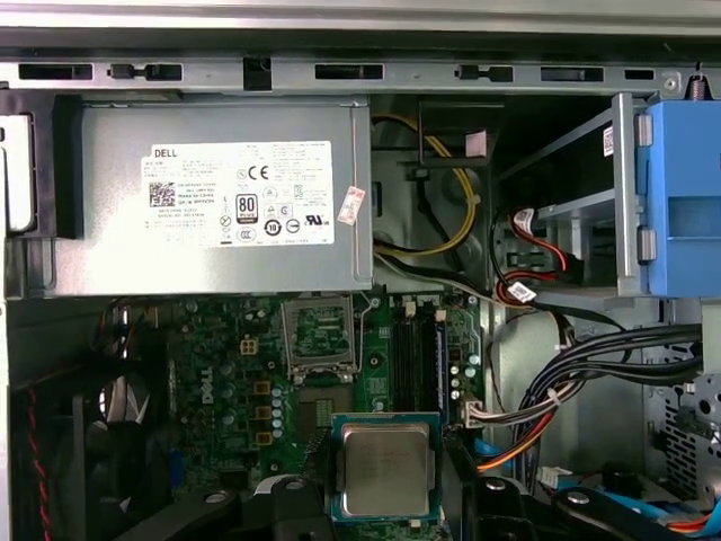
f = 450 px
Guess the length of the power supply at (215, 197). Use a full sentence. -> The longest measurement of the power supply at (215, 197) is around 4.6 inches.
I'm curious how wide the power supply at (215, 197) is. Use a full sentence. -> A grasp on the power supply at (215, 197) requires a jaw opening of about 3.1 inches.
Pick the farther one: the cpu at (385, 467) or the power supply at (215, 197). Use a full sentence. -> Between the cpu at (385, 467) and the power supply at (215, 197), the more distant from the lens is the power supply.
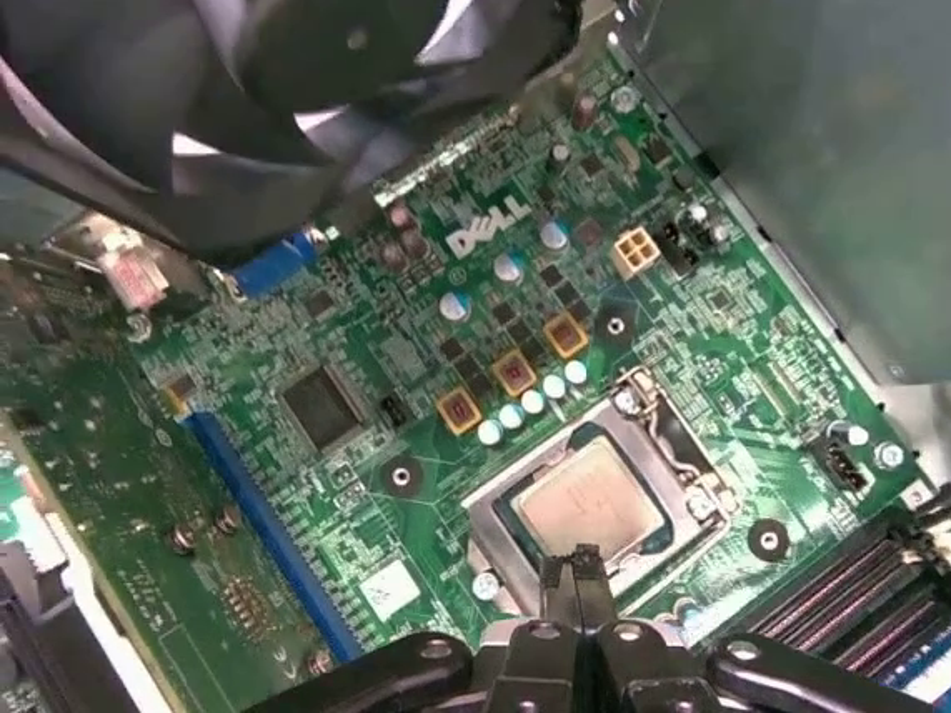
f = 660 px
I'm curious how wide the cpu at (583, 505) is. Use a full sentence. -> A grasp on the cpu at (583, 505) requires a jaw opening of about 1.3 inches.
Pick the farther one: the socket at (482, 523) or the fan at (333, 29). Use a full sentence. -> Between the socket at (482, 523) and the fan at (333, 29), the more distant from the lens is the socket.
